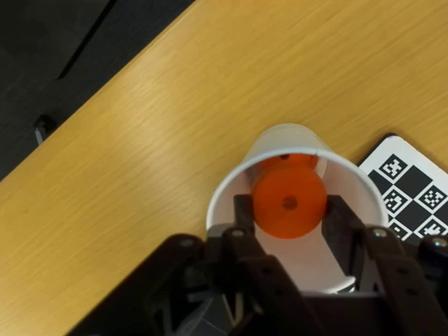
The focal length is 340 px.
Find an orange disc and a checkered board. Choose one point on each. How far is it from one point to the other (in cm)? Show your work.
Orange disc: at (288, 190), depth ≈ 16.0 cm
Checkered board: at (433, 208), depth ≈ 26.3 cm
Difference in the image plane ≈ 13.1 cm
Depth difference = 26.3 − 16.0 = 10.3 cm
Straight-line distance = √(difference in the image plane² + depth difference²) = √(13.1² + 10.3²) = 16.7 cm
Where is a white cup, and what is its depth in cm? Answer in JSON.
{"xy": [302, 253], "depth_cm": 21.2}
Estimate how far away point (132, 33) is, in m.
1.237
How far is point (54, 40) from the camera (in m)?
0.349
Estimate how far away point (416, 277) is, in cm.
9.4
